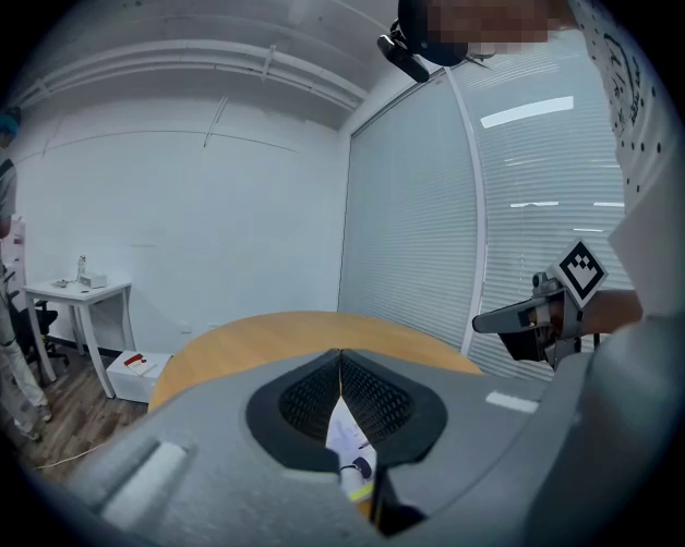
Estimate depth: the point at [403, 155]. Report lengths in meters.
0.942
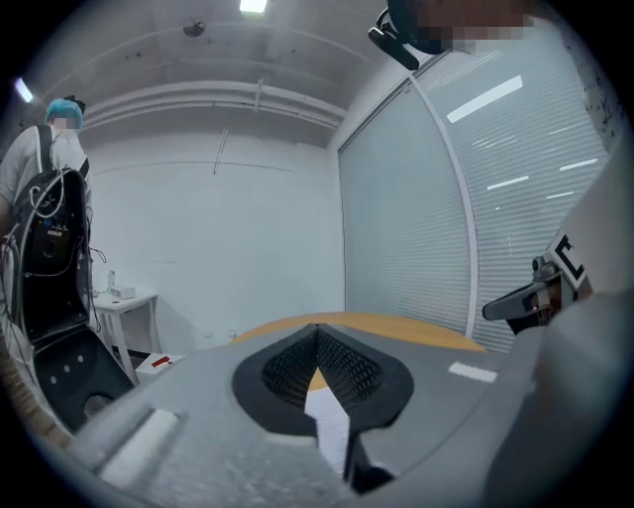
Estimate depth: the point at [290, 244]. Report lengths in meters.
1.633
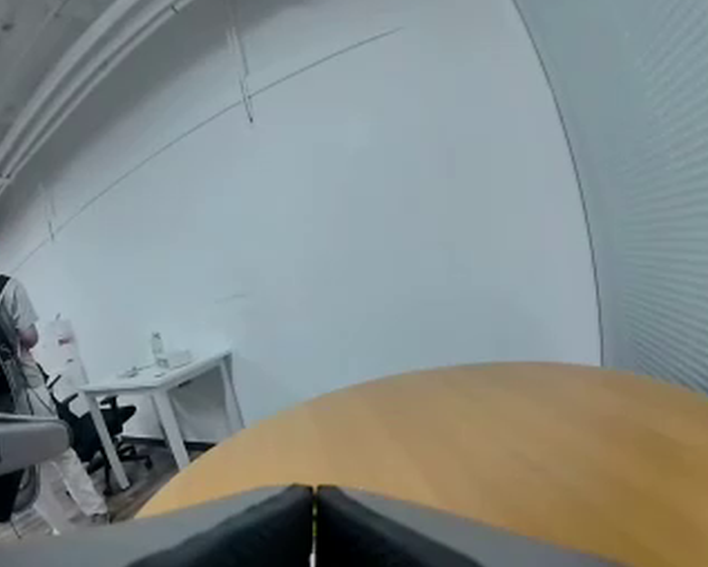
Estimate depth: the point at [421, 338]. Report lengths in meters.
1.637
